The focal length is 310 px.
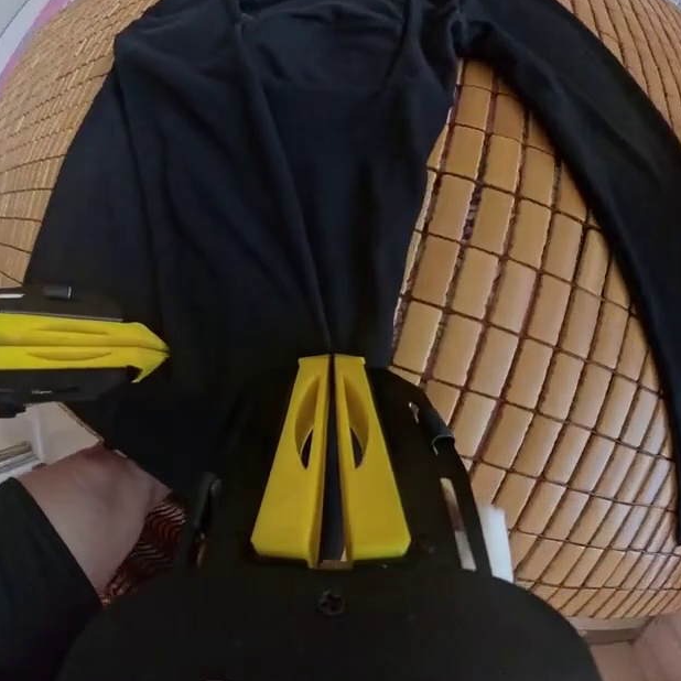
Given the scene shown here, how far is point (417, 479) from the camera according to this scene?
7.0cm

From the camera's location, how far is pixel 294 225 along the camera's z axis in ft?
0.530

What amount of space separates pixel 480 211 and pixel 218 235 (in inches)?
6.31

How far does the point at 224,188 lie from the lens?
16.8cm

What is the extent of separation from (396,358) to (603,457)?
16.9cm

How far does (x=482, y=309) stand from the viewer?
17.5 centimetres

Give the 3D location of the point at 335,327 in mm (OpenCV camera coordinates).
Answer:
(-3, -7, 166)

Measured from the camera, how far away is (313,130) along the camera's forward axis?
158 mm

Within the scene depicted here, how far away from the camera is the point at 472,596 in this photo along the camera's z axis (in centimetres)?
4.1

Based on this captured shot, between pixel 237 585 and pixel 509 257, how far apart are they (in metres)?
0.201

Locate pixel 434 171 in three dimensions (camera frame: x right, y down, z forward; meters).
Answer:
(0.060, -0.108, 0.176)

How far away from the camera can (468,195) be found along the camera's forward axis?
17.3cm

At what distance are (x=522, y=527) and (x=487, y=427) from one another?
8.7 cm

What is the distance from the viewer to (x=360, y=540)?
0.183ft

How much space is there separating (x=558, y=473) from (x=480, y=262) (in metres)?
0.151

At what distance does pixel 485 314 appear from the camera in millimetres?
174

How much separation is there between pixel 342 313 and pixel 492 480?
147mm

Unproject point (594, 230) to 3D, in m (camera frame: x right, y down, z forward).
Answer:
(0.168, -0.074, 0.156)
